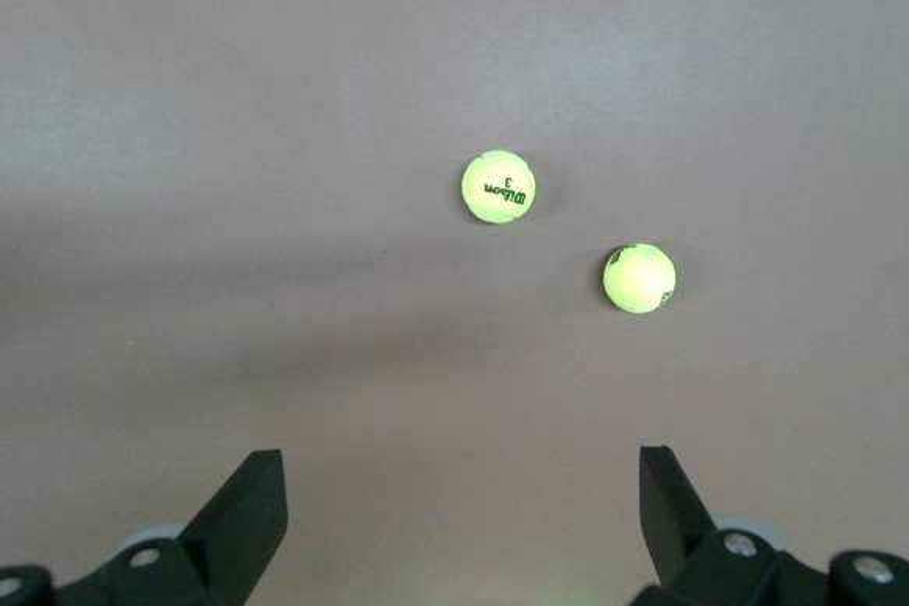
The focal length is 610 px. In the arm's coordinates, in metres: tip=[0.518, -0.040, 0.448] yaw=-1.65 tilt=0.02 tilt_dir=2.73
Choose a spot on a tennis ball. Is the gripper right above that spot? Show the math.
Tennis ball: at (496, 183)
Going straight down, the gripper lands at: (490, 236)
Gap right in the image ≈ 0.007 m
Gap up in the image ≈ 0.057 m
Image right, in the arm's axes = (cos(yaw), sin(yaw)) = (cos(-1.65), sin(-1.65)) = (-0.079, -0.997)
Image up, in the arm's axes = (-sin(yaw), cos(yaw)) = (0.997, -0.079)
Move = gap right × image right + gap up × image up = 0.007 × (-0.079, -0.997) + 0.057 × (0.997, -0.079) = (0.056, -0.011) m
Target = tip + move = (0.518, -0.040) + (0.056, -0.011) = (0.574, -0.051) m
Length of the move = √(0.056² + (-0.011)²) = 0.057 m
Lined up (within 0.02 m)? 0.057 ≥ 0.02, so no
